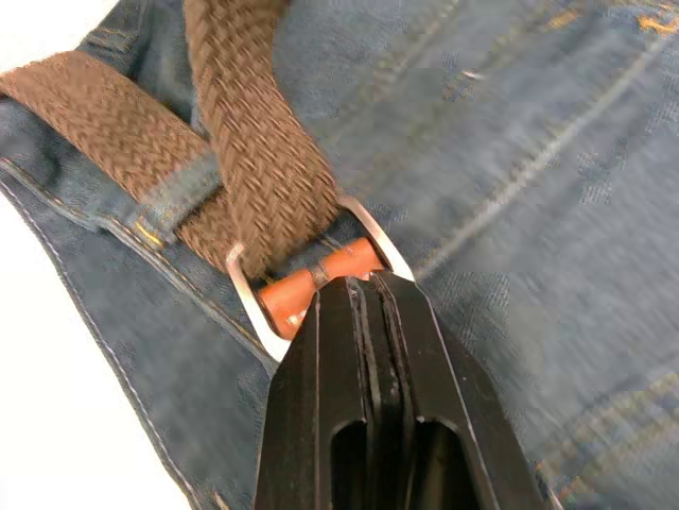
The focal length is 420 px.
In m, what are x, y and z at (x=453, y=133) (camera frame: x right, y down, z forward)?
(0.039, -0.039, 0.141)

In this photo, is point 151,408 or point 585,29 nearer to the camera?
point 151,408

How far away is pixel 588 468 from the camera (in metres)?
0.092

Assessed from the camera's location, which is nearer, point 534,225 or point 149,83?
point 534,225

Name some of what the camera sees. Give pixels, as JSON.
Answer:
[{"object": "buckle", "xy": [317, 282]}]

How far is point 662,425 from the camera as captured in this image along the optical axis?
92 mm

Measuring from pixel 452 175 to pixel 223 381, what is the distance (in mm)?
93

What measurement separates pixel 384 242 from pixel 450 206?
3.0 cm

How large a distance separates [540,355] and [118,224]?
0.132 m

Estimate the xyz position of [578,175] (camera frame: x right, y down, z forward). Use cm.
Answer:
(7.2, -2.2, 12.3)

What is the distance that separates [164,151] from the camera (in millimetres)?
131

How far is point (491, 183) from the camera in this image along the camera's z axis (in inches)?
5.06

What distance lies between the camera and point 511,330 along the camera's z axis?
0.109 meters

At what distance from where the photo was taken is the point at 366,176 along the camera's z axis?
0.140 m

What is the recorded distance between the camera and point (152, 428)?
115 millimetres

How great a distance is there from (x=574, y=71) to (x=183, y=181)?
5.25 inches

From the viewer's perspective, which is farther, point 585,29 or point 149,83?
point 149,83

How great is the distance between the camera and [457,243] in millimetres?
123
